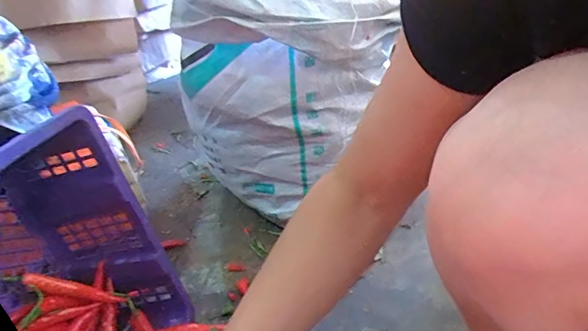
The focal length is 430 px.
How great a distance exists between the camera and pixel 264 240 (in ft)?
2.629

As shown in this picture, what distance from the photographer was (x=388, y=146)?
329mm

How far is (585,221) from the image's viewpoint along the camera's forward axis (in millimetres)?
161

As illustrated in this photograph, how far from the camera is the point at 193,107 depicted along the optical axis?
74.0 centimetres

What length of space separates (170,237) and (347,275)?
529 millimetres

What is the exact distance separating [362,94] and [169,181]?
50.8cm

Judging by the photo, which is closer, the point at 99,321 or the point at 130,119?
the point at 99,321

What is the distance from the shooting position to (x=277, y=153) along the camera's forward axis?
71.6 centimetres

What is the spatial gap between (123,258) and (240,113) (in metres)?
0.270

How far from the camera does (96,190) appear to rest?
1.759 feet

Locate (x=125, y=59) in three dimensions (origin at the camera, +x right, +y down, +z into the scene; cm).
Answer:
(-45.8, -29.0, 118.5)

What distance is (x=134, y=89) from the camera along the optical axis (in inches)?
49.04

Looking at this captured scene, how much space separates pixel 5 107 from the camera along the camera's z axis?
631 millimetres

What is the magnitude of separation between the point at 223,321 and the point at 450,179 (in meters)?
0.512

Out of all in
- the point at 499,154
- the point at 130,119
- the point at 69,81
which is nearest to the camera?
the point at 499,154

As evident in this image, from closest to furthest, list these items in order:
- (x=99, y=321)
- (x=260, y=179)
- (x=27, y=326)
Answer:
(x=27, y=326)
(x=99, y=321)
(x=260, y=179)

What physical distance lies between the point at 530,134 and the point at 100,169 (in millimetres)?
477

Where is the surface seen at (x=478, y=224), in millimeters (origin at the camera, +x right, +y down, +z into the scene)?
(80, 26, 188)

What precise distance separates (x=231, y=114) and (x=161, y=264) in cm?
25.4

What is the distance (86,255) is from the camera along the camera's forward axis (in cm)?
57.1

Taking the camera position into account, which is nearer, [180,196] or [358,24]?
[358,24]

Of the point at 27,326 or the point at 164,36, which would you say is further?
the point at 164,36

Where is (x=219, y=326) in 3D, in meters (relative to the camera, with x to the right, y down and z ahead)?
(-0.103, 0.222, 0.600)
